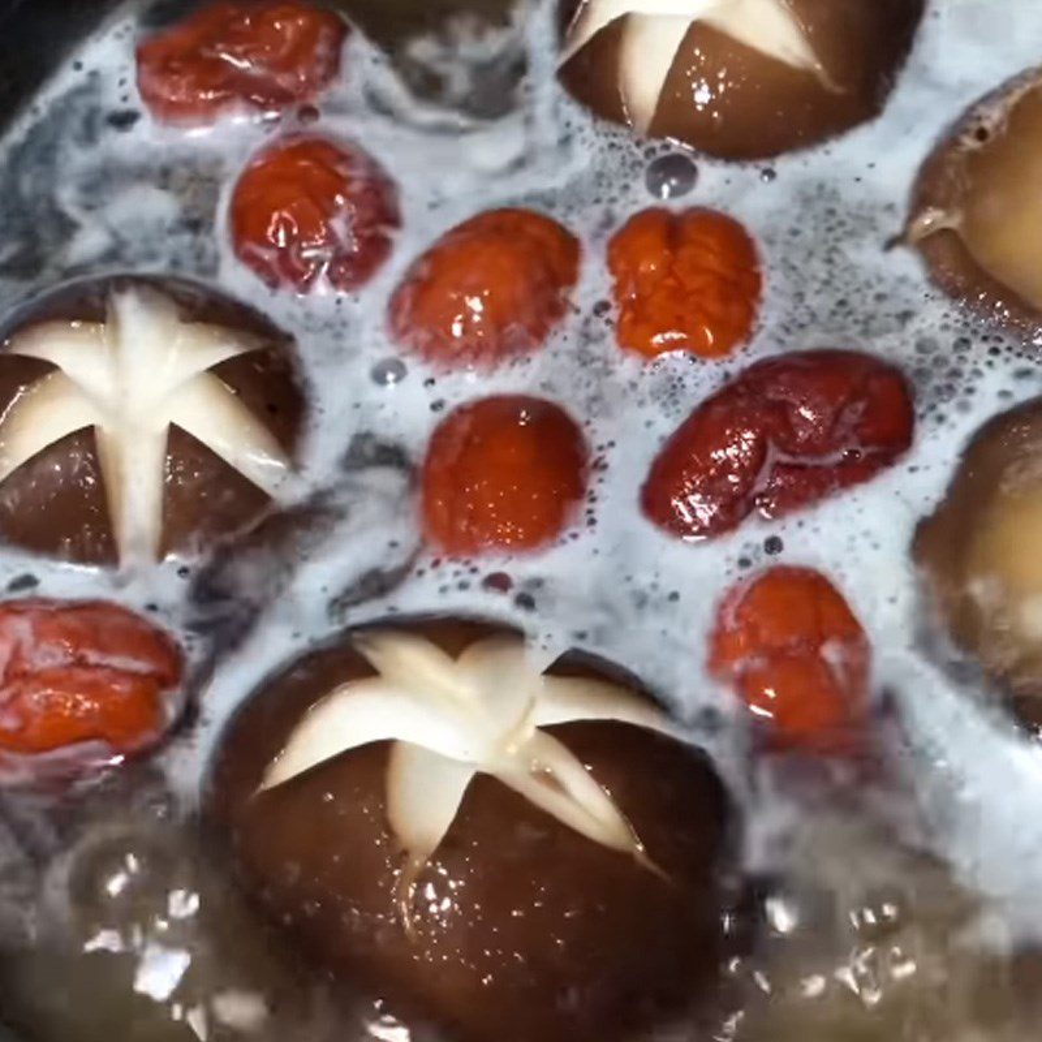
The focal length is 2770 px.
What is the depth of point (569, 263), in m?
0.263
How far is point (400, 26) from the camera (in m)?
0.287
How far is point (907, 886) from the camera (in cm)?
23.4
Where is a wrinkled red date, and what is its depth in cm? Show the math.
Location: (779, 442)
Edges: (641, 504), (907, 384)
Span in pixels = √((907 − 641)² + (504 − 384)²) = 292 px
True span ≈ 2.6 cm
Depth = focal length × true span ÷ span in pixels = 2770 × 2.6 ÷ 292 = 24.7 cm
